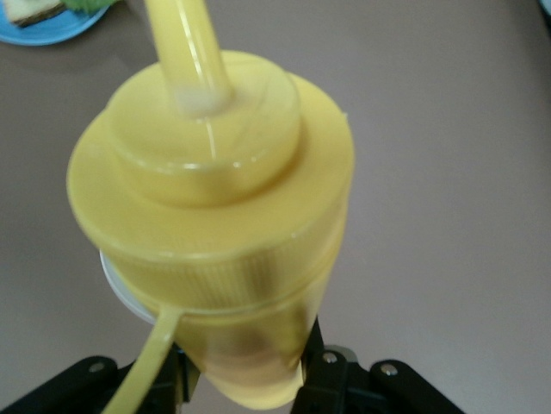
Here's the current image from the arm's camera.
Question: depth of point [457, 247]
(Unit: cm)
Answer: 42.7 cm

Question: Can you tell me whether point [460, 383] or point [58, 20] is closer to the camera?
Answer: point [58, 20]

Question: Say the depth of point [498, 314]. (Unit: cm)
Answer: 45.0 cm

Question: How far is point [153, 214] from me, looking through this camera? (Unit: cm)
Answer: 7.5 cm

